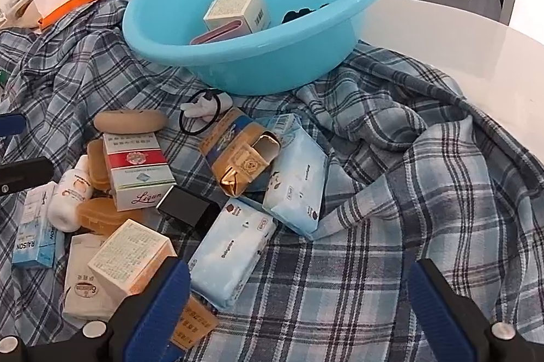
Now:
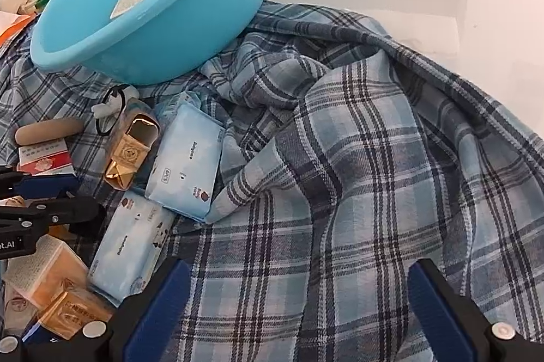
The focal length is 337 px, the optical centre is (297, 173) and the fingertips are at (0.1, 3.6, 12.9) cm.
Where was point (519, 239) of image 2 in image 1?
out of view
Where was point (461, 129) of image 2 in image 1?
[522, 191]
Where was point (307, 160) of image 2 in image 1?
[409, 199]
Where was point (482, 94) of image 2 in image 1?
[543, 168]
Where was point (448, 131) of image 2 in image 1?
[510, 190]
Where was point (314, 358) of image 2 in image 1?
[401, 359]
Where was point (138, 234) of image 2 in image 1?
[247, 241]
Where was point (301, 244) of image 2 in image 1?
[392, 267]
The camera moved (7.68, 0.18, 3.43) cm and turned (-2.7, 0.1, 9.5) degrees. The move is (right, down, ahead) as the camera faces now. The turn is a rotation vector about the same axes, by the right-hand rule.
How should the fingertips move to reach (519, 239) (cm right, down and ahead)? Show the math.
Match in image 1: out of view, so can't triangulate
Depth ≈ 16.8 cm
Right of the camera ≈ 13.3 cm
Down from the camera ≈ 4.0 cm
Offset = (right, down, depth) − fingertips = (13.3, 4.0, 16.8) − (0.1, 3.6, 12.9) = (13.2, 0.4, 3.9) cm
Between the fingers? no
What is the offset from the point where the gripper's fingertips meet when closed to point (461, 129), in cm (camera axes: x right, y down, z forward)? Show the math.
Match in image 1: (522, 191)
Lens distortion: too large to triangulate
Depth ≈ 19.3 cm
Right of the camera ≈ 10.4 cm
Down from the camera ≈ -2.8 cm
Offset = (right, down, depth) − fingertips = (10.4, -2.8, 19.3) − (0.1, 3.6, 12.9) = (10.3, -6.4, 6.4) cm
Between the fingers? no
